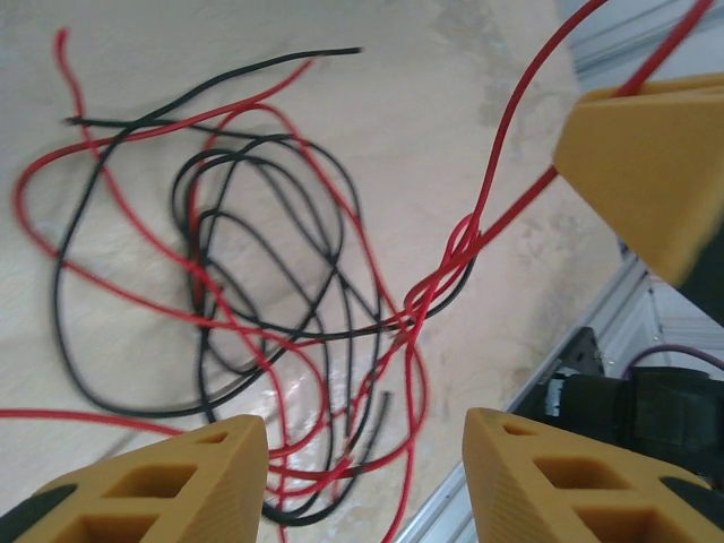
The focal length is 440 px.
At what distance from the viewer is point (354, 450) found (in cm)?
28.2

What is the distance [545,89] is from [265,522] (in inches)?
18.85

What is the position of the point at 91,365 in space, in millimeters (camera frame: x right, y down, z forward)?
(-119, 43, 195)

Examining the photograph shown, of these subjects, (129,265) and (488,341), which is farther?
(488,341)

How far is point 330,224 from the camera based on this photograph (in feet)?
0.926

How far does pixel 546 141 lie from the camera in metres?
0.467

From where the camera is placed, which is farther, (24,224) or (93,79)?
(93,79)

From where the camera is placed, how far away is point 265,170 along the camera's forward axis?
0.256 metres

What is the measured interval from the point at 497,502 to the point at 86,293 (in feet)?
0.628

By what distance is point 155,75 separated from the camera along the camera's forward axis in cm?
22.0

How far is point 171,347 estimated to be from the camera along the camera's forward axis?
0.710ft

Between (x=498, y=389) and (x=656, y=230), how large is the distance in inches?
12.93

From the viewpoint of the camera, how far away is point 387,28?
326 mm

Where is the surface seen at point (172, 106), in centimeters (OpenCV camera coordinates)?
(-9.4, -8.2, 22.3)

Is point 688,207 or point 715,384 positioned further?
point 715,384

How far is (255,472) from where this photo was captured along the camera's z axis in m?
0.086

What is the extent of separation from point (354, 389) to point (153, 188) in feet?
0.555

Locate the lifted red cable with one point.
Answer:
[524,204]
